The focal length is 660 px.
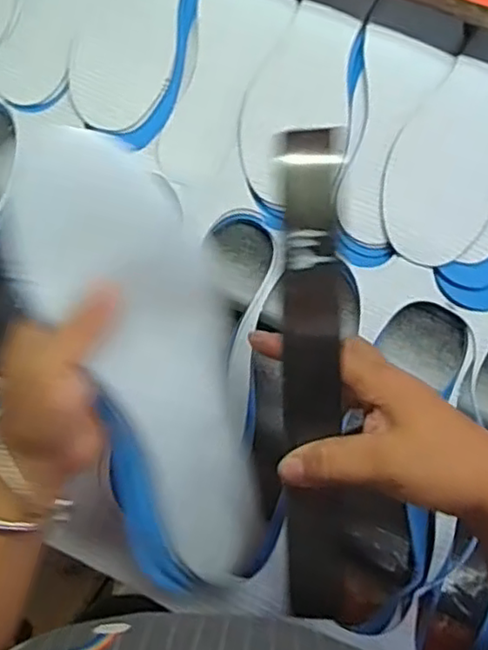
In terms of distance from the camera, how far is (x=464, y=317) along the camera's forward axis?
1.781ft

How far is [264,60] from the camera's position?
1.983ft

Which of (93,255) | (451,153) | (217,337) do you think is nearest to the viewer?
(93,255)

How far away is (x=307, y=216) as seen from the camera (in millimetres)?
327

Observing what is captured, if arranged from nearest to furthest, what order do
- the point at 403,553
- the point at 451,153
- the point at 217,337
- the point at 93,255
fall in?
the point at 93,255
the point at 217,337
the point at 403,553
the point at 451,153

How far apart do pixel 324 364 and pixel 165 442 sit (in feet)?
0.334

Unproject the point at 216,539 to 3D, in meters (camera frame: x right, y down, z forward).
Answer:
(-0.017, 0.126, 0.394)

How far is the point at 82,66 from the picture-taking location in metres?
0.602

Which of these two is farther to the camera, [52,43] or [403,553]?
[52,43]

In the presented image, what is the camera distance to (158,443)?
37.4 cm

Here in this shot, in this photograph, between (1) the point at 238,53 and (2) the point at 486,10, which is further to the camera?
(1) the point at 238,53

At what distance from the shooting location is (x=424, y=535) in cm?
52.0

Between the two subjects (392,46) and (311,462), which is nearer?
(311,462)

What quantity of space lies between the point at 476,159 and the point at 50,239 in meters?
0.395

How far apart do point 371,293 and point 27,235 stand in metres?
0.305

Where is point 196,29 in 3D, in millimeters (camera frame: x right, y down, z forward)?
(-45, -281, 613)

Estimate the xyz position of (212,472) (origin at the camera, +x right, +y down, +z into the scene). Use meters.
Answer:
(-0.018, 0.085, 0.386)

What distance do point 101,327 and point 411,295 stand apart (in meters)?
0.289

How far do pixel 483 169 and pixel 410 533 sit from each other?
0.308 m

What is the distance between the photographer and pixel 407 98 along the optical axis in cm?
59.2

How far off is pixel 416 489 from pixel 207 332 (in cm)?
13.9

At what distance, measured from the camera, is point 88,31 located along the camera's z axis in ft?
2.009

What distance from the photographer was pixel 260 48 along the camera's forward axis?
60.8 cm
